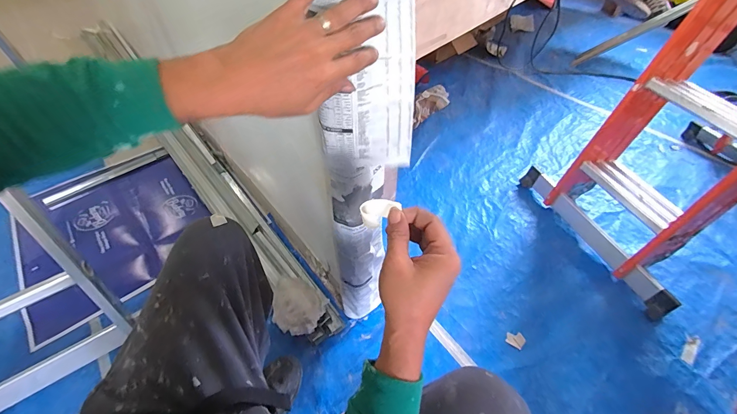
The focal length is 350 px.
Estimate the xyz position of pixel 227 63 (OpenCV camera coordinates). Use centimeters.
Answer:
(-12.9, -13.1, 31.6)

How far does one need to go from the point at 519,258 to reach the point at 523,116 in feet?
2.51

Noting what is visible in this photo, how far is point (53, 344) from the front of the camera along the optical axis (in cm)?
90.6

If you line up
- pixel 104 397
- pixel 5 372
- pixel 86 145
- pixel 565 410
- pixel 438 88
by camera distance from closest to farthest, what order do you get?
pixel 86 145, pixel 104 397, pixel 565 410, pixel 5 372, pixel 438 88

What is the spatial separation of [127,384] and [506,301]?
88.4 centimetres

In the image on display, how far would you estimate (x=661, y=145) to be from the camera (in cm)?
138.4

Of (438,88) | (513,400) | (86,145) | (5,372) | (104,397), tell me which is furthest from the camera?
(438,88)

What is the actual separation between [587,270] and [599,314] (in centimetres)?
15.0

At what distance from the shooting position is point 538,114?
154.5 cm

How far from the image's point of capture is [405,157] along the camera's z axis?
0.52m

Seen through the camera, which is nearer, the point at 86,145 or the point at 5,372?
the point at 86,145

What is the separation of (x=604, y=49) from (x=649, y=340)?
1544mm

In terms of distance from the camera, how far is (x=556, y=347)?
87.7cm

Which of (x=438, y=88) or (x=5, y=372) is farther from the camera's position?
(x=438, y=88)

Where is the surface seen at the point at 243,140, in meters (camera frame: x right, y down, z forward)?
(-0.552, -0.293, 1.534)

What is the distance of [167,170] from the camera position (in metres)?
1.33

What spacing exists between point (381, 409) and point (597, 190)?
4.093 ft

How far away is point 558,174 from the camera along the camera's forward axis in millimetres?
1312

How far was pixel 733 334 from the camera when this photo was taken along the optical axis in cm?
91.0

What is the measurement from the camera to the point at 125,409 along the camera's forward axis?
45.6 cm

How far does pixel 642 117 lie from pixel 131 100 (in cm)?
124.0

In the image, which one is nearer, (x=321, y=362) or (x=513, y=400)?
(x=513, y=400)

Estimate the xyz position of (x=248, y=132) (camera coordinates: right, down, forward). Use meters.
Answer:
(-0.528, -0.328, 1.524)
